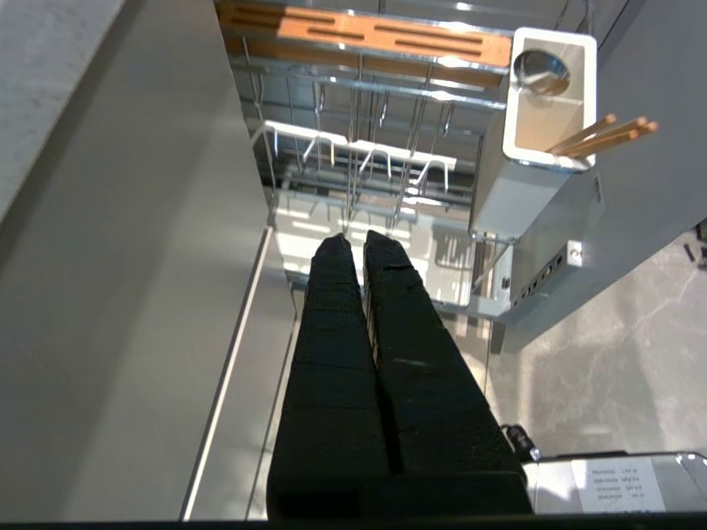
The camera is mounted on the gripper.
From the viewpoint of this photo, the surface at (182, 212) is 0.304 m away.
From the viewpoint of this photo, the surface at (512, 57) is 0.479 m away.
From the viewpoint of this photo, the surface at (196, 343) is 0.376 m away.
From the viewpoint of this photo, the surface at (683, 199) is 0.418 m away.
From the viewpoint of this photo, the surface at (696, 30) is 0.454 m away.
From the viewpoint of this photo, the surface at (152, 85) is 0.240 m away.
